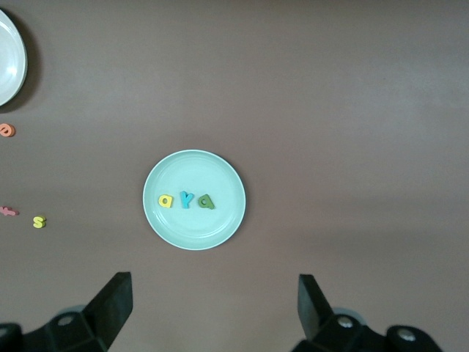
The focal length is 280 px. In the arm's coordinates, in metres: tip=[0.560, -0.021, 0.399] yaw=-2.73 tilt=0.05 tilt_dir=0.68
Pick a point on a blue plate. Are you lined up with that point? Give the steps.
Blue plate: at (198, 221)
Spot straight below the gripper: (237, 182)
Error right in the picture ≈ -0.081 m
Error up in the picture ≈ -0.080 m
Picture right, in the arm's axes = (cos(yaw), sin(yaw)) = (cos(-2.73), sin(-2.73)) = (-0.916, -0.400)
Picture up, in the arm's axes = (-sin(yaw), cos(yaw)) = (0.400, -0.916)
Move = error right * picture right + error up * picture up = -0.081 * (-0.916, -0.400) + (-0.080) * (0.400, -0.916) = (0.042, 0.106) m
Goal = tip + move = (0.560, -0.021) + (0.042, 0.106) = (0.602, 0.085) m
Distance to move = sqrt(0.042^2 + 0.106^2) = 0.114 m
Lined up (within 0.02 m)? 0.114 >= 0.02, so no
